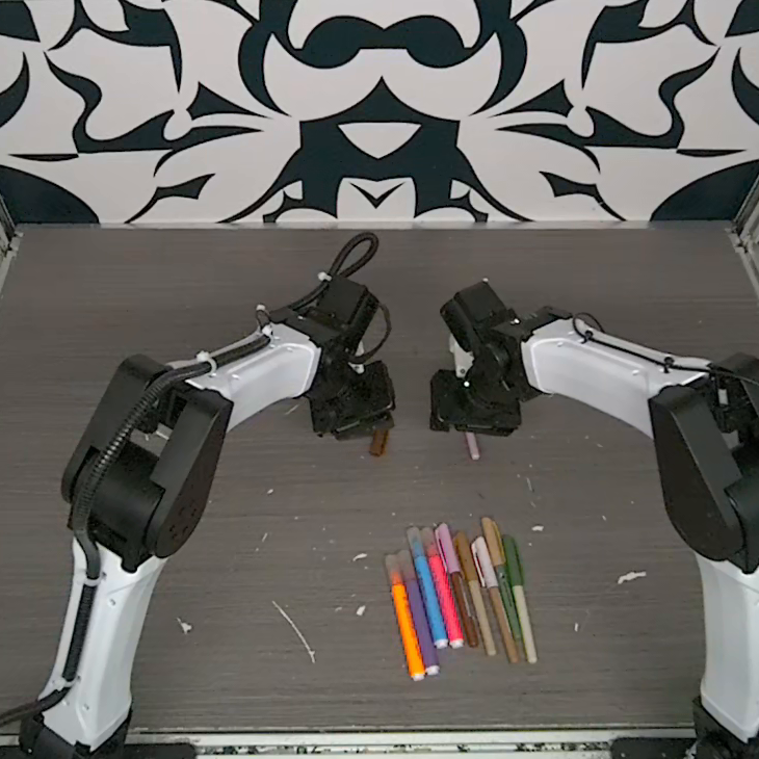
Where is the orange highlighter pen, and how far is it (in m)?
(406, 626), 0.841 m
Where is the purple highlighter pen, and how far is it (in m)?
(422, 626), 0.840 m
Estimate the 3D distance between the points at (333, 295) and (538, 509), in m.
0.36
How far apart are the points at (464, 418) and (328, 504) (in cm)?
19.4
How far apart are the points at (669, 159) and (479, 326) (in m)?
0.56
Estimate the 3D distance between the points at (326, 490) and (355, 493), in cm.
3.5
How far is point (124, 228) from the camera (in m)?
1.26
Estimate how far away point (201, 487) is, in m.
0.59
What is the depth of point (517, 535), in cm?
91.3
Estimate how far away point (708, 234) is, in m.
1.26
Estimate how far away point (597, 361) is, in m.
0.66
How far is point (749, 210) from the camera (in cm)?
123.5
